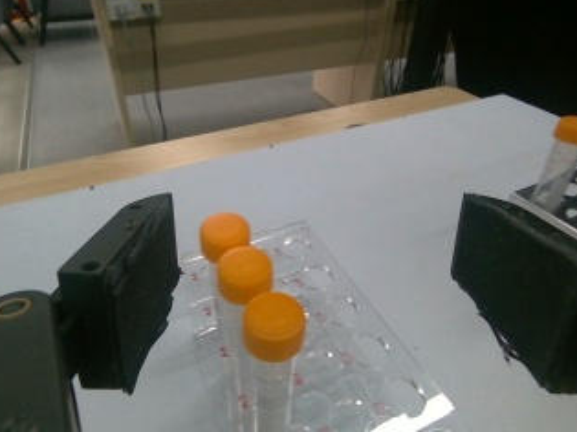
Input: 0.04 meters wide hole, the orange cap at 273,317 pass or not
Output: Yes
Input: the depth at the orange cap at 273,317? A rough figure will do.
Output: 0.13 meters
